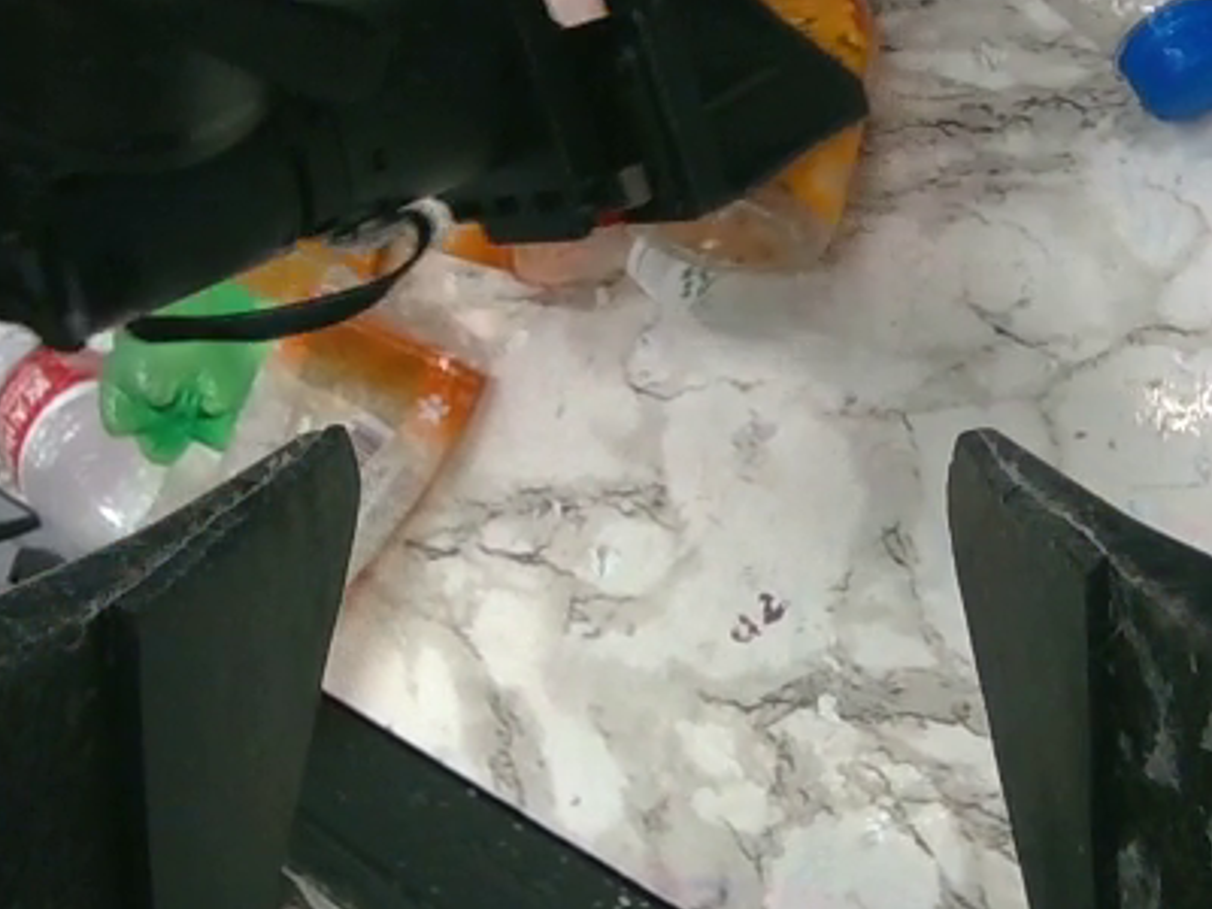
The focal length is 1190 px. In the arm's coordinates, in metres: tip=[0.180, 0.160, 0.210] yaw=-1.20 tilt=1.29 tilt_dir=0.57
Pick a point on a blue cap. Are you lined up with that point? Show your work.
Blue cap: pixel (1186, 56)
Spot straight below the gripper: (1125, 599)
Gap right in the picture ≈ 0.044 m
Gap up in the picture ≈ 0.125 m
Picture right, in the arm's axes = (cos(yaw), sin(yaw)) = (cos(-1.20), sin(-1.20)) = (0.362, -0.932)
Picture up, in the arm's axes = (-sin(yaw), cos(yaw)) = (0.932, 0.362)
Move = gap right × picture right + gap up × picture up = 0.044 × (0.362, -0.932) + 0.125 × (0.932, 0.362) = (0.132, 0.004) m
New position = tip + move = (0.180, 0.160) + (0.132, 0.004) = (0.312, 0.164) m
Length of the move = √(0.132² + 0.004²) = 0.132 m
Lined up (within 0.02 m)? 0.132 ≥ 0.02, so no
